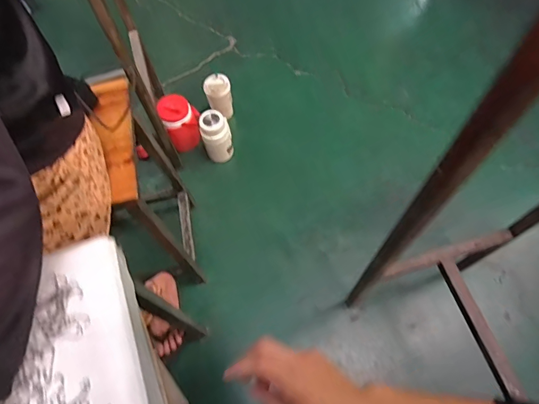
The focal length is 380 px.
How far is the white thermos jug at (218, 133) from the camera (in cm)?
140.0
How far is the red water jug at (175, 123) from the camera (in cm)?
139.6
